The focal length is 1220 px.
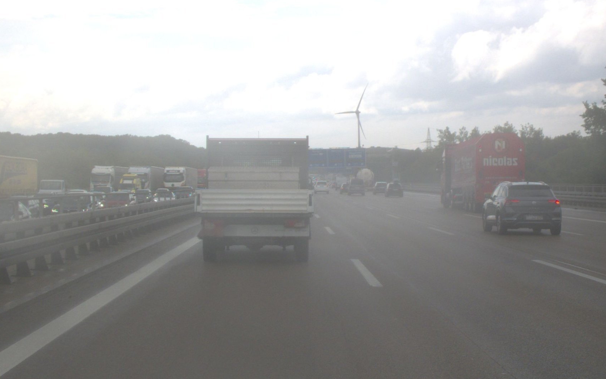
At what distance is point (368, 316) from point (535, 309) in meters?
2.22

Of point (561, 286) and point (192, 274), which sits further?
point (192, 274)

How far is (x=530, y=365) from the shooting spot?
10189 millimetres

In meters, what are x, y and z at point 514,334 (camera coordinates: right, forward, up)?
(2.14, 12.37, -1.45)

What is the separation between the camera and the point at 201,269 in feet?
67.9

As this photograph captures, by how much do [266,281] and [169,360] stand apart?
934 centimetres

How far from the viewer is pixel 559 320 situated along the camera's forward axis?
13744mm

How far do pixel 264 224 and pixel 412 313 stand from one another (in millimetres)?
8763

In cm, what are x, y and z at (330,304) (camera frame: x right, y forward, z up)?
(34, 1521, -141)

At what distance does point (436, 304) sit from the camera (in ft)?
49.8

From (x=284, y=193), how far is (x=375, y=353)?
356 inches

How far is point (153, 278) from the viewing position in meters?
19.1

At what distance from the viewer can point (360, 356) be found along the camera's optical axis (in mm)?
10875

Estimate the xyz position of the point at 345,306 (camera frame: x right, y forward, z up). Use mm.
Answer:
(513, 14869, -1416)

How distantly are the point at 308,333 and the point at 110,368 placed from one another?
2.80m

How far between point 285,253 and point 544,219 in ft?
48.8

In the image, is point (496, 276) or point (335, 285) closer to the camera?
point (335, 285)

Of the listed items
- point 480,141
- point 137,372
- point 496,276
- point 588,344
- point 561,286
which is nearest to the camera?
point 137,372

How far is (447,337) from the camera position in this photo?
40.2 ft

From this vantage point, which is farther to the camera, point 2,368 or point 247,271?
point 247,271

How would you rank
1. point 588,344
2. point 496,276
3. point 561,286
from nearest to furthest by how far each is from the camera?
point 588,344 < point 561,286 < point 496,276

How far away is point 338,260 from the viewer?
23678 mm

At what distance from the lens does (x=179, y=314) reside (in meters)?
14.0
